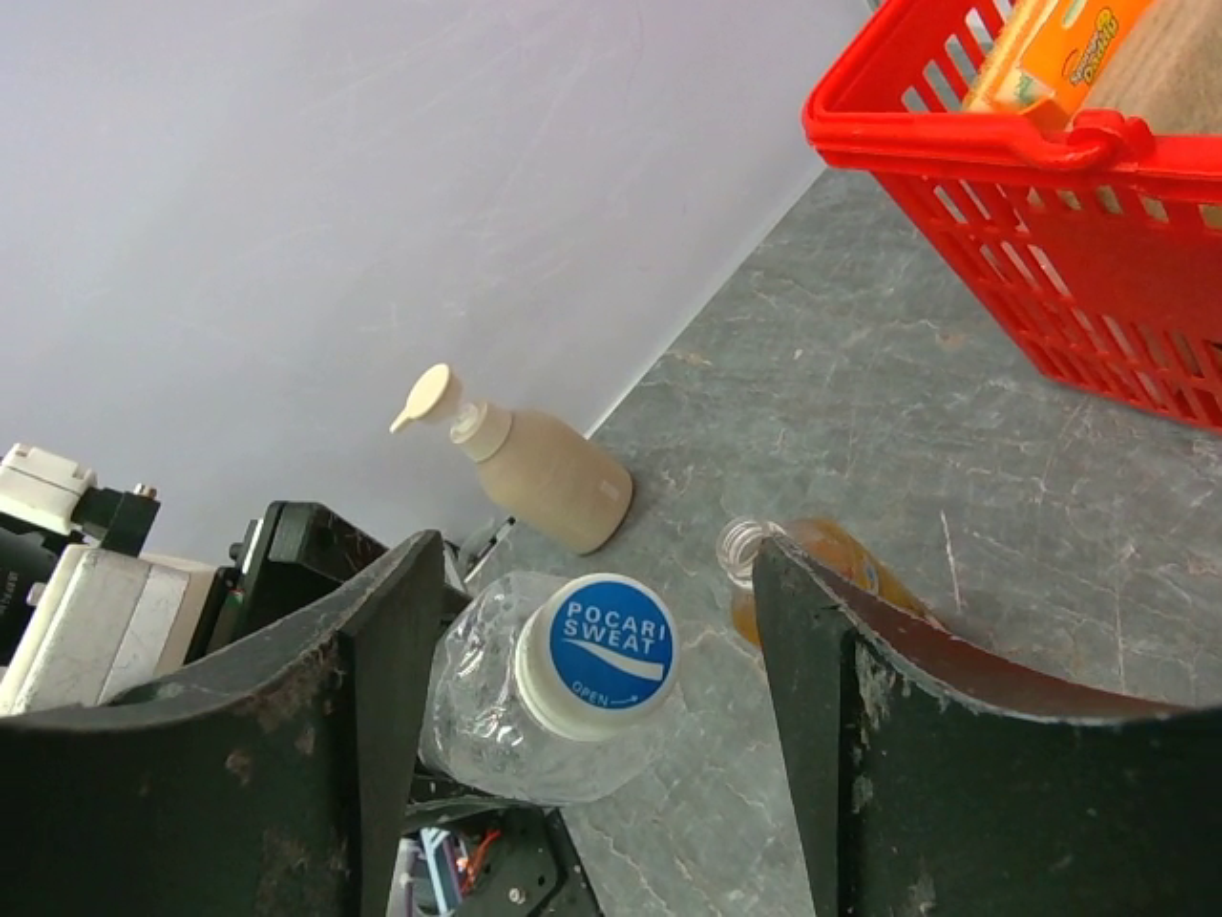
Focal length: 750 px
Query: Is the breadth of the white cap at (596, 658) smaller than 0.07 m? Reply YES or NO.
Result: YES
Query: Is it the white cap at (596, 658) or the beige pump bottle that's closer to the camera?
Result: The white cap, I think.
